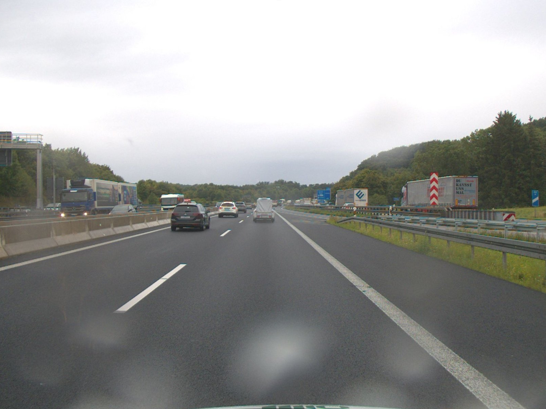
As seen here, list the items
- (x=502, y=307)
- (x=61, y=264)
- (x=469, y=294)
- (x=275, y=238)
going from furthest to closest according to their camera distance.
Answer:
(x=275, y=238) > (x=61, y=264) > (x=469, y=294) > (x=502, y=307)

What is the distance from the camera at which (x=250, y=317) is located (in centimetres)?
748

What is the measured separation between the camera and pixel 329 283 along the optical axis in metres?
10.6

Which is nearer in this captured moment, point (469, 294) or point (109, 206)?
point (469, 294)

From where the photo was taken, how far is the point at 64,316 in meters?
7.47

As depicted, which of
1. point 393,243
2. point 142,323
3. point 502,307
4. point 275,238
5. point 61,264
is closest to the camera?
point 142,323

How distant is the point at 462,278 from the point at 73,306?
25.1ft

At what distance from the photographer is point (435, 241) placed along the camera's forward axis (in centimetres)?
2029

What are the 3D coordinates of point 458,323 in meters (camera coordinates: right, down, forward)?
(2.42, 1.48, 7.15)

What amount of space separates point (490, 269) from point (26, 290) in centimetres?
1007

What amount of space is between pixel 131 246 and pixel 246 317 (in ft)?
41.0

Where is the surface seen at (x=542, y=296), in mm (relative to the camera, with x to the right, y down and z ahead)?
(4600, 1502, 9381)

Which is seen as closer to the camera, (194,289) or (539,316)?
(539,316)

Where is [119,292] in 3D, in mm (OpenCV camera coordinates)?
(-2680, 1461, 9656)

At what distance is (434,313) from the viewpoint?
26.1 feet

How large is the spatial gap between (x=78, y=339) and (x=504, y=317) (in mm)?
5625

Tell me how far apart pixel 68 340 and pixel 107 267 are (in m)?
7.11

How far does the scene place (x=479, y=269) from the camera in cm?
1360

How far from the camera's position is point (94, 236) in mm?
21743

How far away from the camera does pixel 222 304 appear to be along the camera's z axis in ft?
27.7

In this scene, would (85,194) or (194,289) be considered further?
(85,194)

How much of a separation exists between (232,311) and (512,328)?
12.3ft

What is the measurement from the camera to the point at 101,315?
7.53 metres
